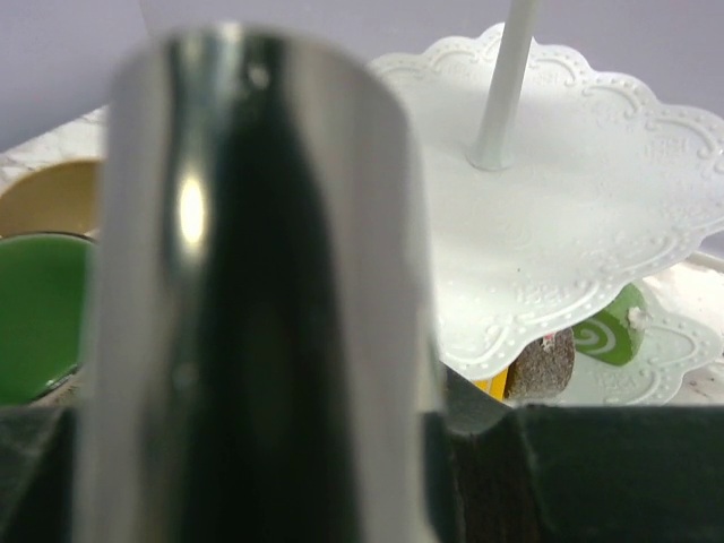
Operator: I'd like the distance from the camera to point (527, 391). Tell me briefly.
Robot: That's 258 mm.
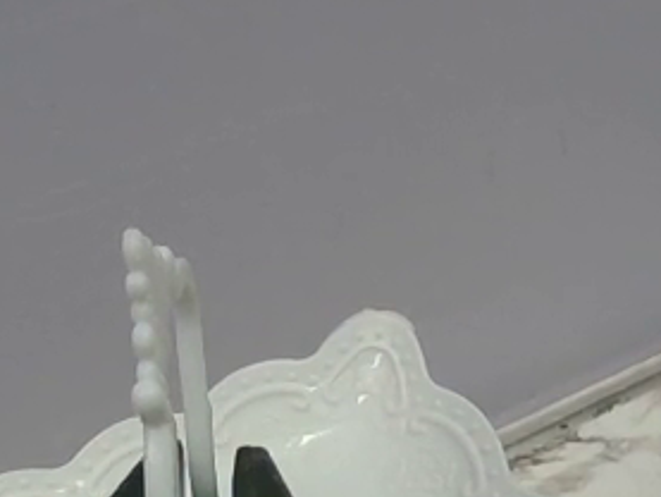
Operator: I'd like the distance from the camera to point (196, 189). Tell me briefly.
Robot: That's 386 mm.
